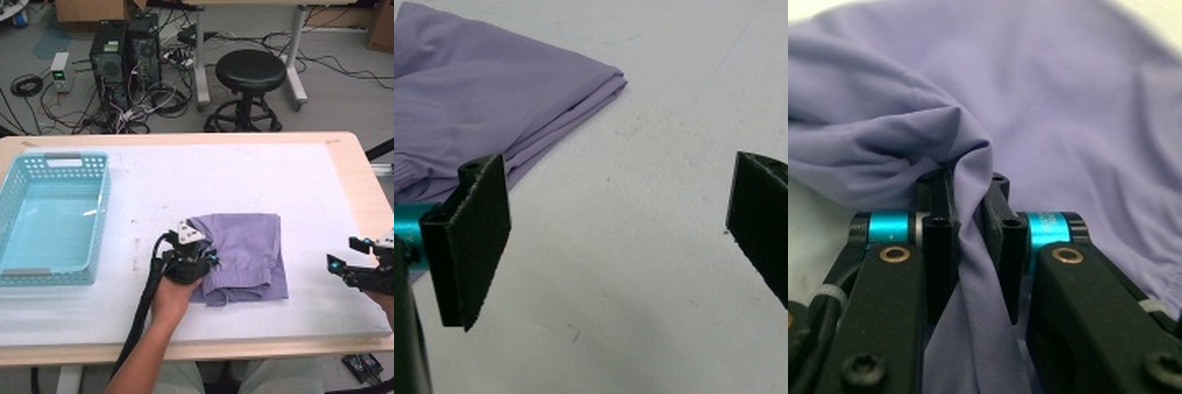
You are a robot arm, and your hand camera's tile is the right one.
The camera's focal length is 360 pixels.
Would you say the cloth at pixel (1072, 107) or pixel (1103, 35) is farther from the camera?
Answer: pixel (1103, 35)
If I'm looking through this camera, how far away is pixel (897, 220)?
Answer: 8.2 cm
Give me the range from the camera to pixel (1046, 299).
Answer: 7.3 cm
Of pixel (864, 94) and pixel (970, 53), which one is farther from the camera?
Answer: pixel (970, 53)
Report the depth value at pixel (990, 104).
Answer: 13.9 cm
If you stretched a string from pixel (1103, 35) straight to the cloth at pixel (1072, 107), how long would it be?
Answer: 6.2 cm
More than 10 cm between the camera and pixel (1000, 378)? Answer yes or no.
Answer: no
